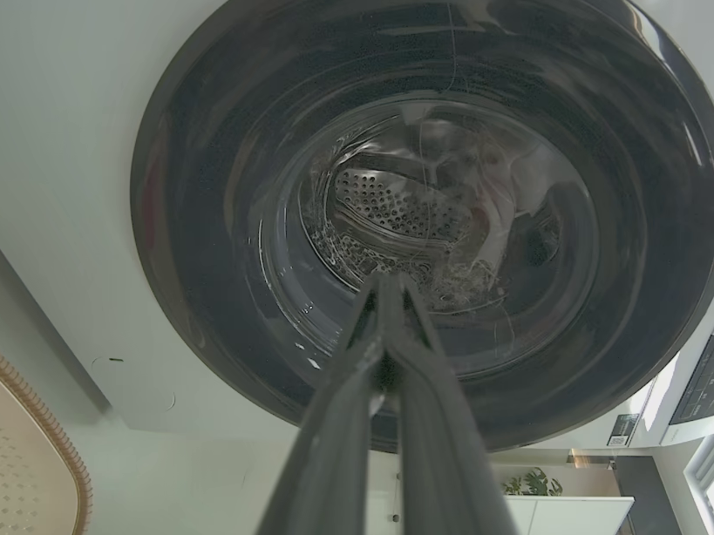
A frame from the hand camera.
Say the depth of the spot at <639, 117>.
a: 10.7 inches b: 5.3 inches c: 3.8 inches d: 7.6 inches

a: 10.7 inches

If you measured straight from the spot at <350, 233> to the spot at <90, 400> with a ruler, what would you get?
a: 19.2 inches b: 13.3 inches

a: 19.2 inches

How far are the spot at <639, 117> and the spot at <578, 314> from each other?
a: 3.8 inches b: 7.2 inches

b: 7.2 inches

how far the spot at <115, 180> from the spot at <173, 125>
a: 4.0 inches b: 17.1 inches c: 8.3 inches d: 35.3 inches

a: 4.0 inches

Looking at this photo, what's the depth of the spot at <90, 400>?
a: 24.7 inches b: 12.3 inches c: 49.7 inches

a: 24.7 inches

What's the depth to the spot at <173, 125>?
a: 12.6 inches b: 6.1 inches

a: 12.6 inches

